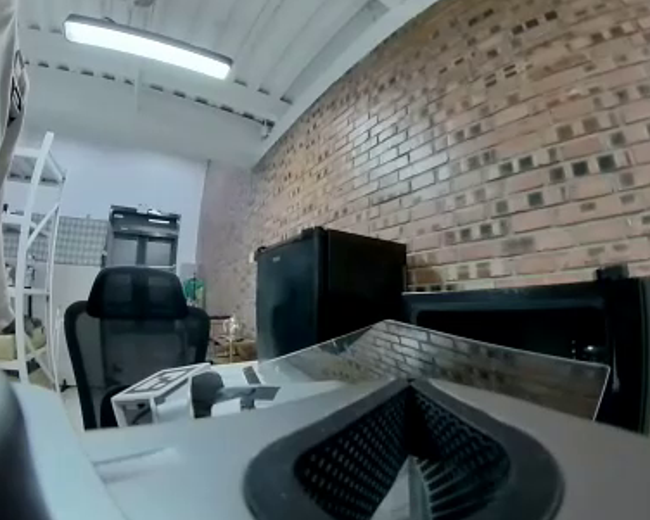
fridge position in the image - x=550, y=322
